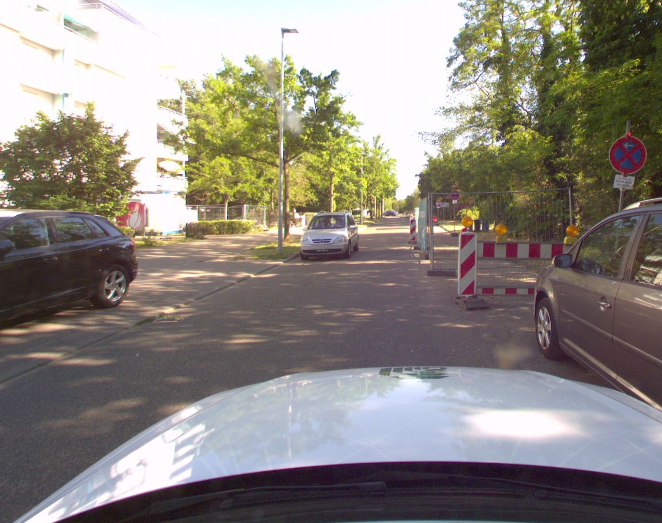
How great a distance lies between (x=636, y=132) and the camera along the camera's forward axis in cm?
662

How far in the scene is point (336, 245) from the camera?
1440 centimetres

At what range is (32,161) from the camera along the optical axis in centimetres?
1545

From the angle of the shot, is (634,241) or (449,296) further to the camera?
(449,296)

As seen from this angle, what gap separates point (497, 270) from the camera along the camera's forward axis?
34.2ft

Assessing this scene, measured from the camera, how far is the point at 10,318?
20.0ft

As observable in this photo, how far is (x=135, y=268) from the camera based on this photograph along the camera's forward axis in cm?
819

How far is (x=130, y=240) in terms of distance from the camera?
805 centimetres

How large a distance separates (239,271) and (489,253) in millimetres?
7327

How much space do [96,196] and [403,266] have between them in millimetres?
13226

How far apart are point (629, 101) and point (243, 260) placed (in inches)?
470

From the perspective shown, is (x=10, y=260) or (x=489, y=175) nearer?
(x=10, y=260)

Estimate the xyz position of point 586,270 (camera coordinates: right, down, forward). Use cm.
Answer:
(219, 9, 327)

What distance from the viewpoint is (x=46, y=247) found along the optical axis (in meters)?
6.56

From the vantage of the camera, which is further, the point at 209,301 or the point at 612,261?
the point at 209,301

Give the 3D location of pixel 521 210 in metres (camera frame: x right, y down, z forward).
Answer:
(6.79, -1.74, 13.75)

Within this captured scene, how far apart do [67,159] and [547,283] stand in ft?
54.6

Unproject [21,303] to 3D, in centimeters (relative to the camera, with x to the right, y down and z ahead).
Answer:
(-376, 46, 612)

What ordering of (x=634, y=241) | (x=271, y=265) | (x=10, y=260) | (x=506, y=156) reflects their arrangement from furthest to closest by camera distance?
(x=506, y=156)
(x=271, y=265)
(x=10, y=260)
(x=634, y=241)

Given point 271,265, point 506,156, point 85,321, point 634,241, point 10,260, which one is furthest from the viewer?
point 506,156

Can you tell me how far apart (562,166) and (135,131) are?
31519 millimetres

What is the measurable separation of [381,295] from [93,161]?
42.5ft

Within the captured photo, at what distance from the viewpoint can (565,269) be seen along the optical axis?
3614mm
